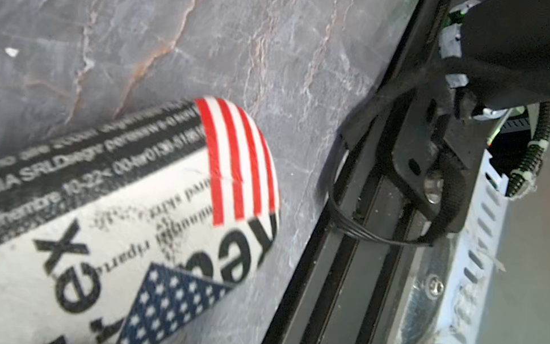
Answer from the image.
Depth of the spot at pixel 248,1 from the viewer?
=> 163 millimetres
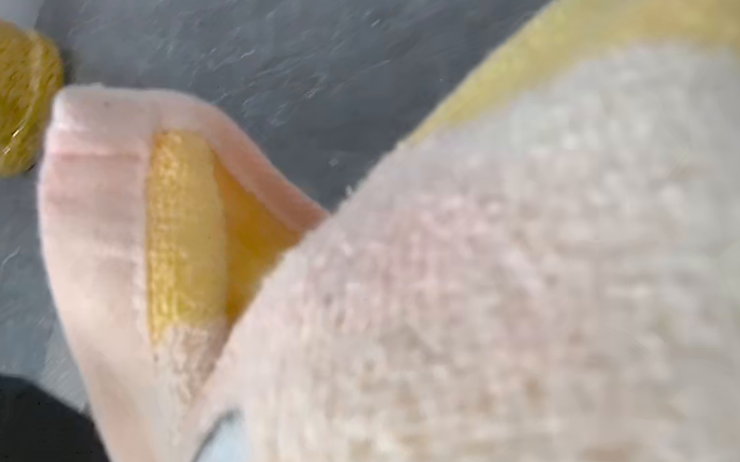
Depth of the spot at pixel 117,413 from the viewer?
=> 87 millimetres
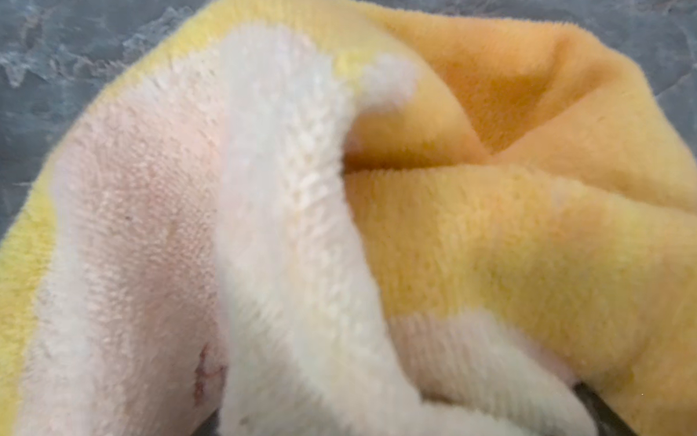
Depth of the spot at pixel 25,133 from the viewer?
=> 117 millimetres
